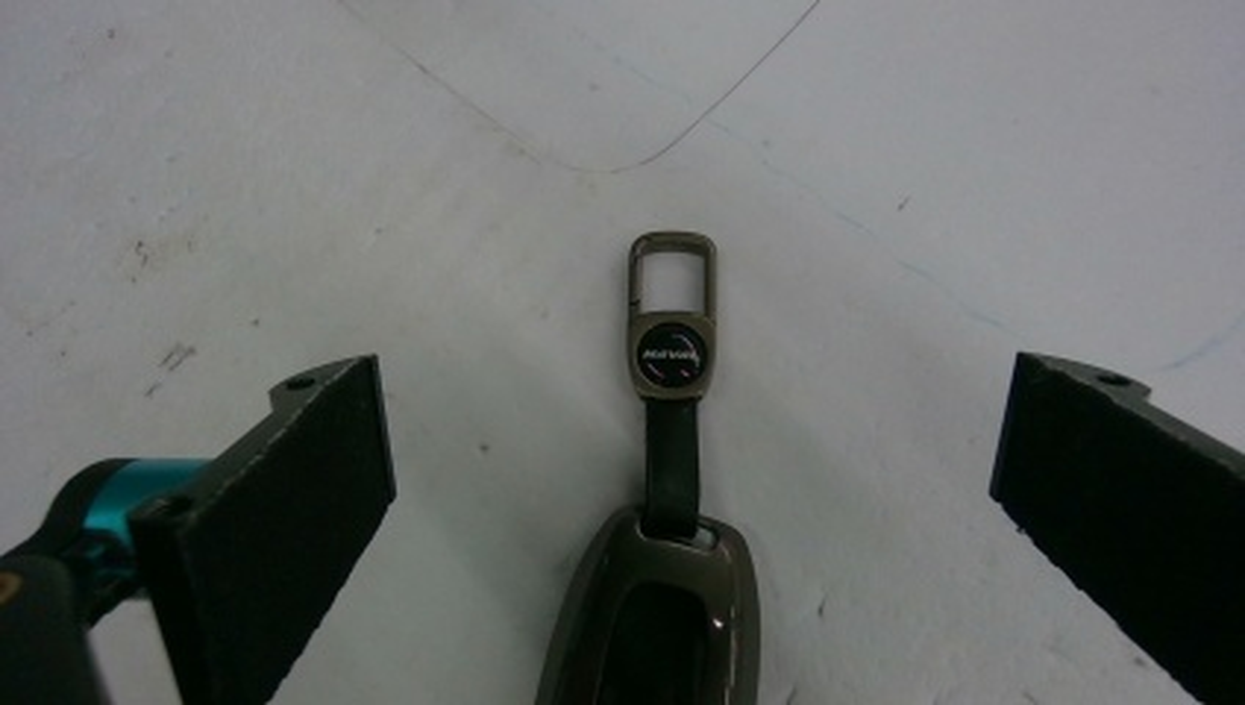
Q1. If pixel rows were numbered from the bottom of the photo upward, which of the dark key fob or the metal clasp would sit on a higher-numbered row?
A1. The metal clasp.

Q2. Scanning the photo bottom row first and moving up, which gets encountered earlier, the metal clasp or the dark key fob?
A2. The dark key fob.

